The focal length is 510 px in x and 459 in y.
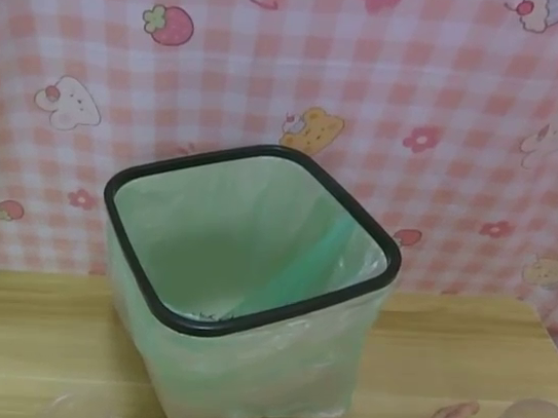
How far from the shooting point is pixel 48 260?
0.688 meters

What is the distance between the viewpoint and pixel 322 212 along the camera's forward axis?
0.539 m

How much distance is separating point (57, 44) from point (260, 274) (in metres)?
0.337

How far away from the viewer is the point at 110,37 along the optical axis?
46.0 centimetres

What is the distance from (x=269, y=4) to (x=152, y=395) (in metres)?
0.483

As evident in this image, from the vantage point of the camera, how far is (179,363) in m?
0.395

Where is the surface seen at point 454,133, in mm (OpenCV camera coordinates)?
(181, -88, 568)

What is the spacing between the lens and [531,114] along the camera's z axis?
54.4 cm

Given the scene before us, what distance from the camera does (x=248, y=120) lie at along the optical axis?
1.771 feet

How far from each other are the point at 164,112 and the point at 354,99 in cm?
19.4

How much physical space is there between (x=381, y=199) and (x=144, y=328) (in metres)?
0.359

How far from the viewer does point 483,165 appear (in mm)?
599

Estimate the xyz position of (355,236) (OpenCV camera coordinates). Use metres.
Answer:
(0.070, 0.029, 0.493)

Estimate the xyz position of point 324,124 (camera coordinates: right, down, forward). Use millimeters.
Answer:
(47, -99, 553)

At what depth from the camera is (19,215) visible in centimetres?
62.4

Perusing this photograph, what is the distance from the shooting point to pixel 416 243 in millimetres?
699

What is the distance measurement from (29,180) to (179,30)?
0.932 ft
